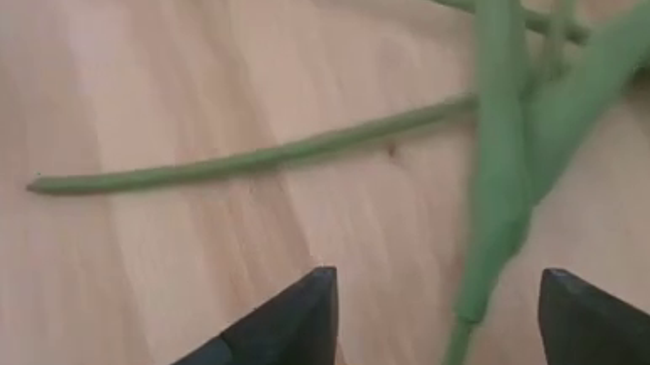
Prompt: How far into the scene is the spot at x=359, y=39, counting from the camera, in m?
Response: 0.150 m

Prompt: Given the spot at x=329, y=350 and the spot at x=516, y=63, return the one closer to the camera.
Response: The spot at x=329, y=350

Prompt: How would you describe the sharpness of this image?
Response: Somewhat soft and blurry

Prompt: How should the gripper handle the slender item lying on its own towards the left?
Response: Grasp it gently, without bending it

Prompt: Tell me the distance from the viewpoint to the spot at x=15, y=312. I need it in m.
Response: 0.147 m

Prompt: At what distance from the camera does the green stem at x=480, y=194 appear, in m?
Response: 0.126 m

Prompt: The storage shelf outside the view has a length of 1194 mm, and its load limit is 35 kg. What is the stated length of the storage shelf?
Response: 1194 mm

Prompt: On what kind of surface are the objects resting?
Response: The objects are resting on a pale wooden surface with visible grain.

